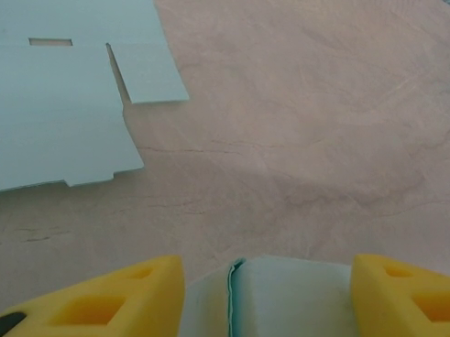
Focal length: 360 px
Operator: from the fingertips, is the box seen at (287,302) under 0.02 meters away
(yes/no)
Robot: Yes.
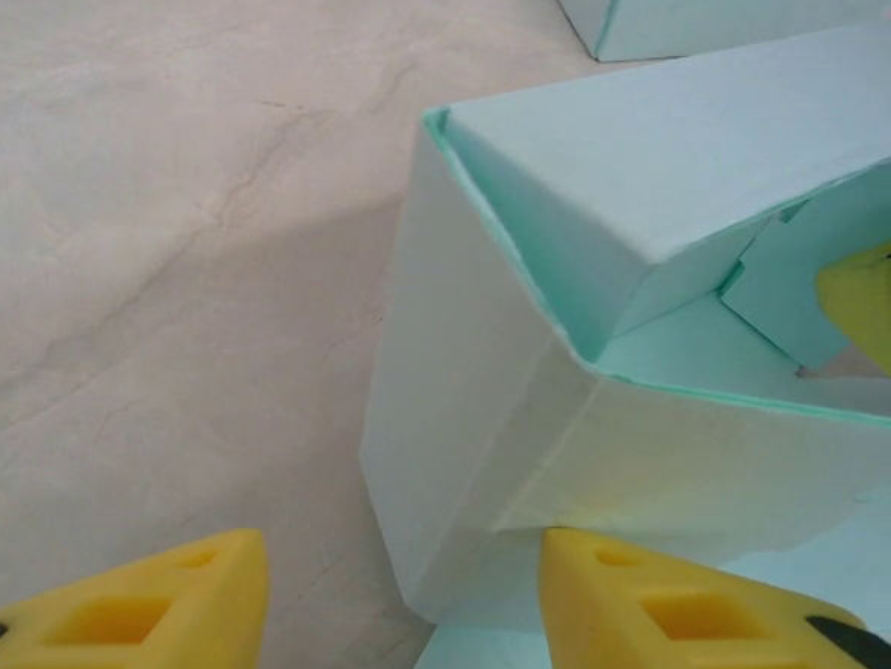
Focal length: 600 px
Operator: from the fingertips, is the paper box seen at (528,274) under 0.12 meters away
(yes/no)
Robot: Yes.
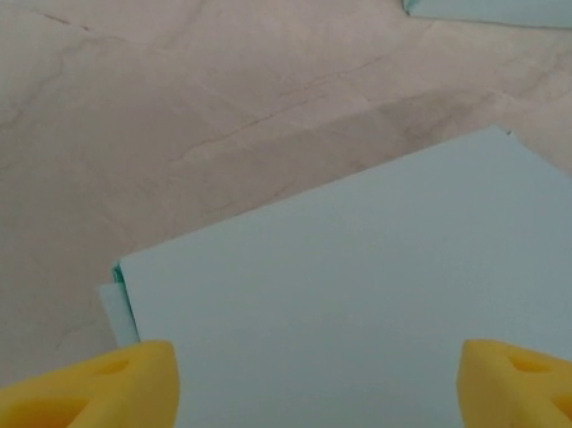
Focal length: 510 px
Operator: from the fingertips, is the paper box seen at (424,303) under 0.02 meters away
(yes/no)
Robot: No.
